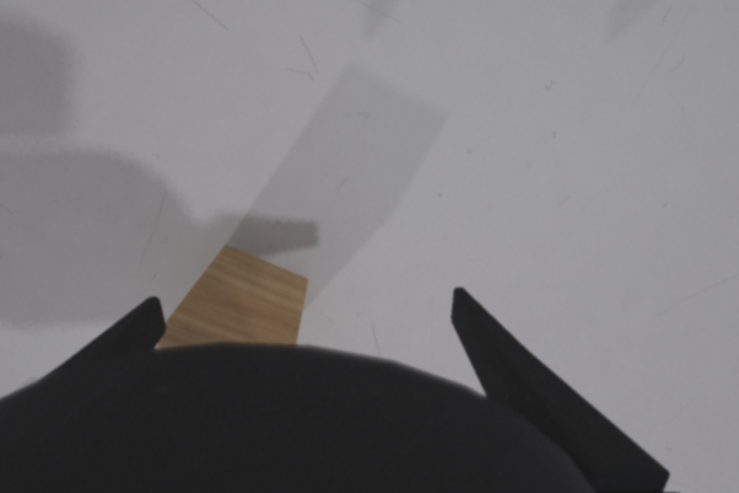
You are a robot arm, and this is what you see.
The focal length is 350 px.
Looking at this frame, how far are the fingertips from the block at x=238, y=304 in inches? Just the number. 1.7
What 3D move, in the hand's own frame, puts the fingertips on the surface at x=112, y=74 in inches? left 3.2; up 2.7; forward 2.6
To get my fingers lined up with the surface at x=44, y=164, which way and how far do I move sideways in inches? left 4.7
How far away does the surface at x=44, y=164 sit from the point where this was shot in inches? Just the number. 6.2
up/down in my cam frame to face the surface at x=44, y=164 up
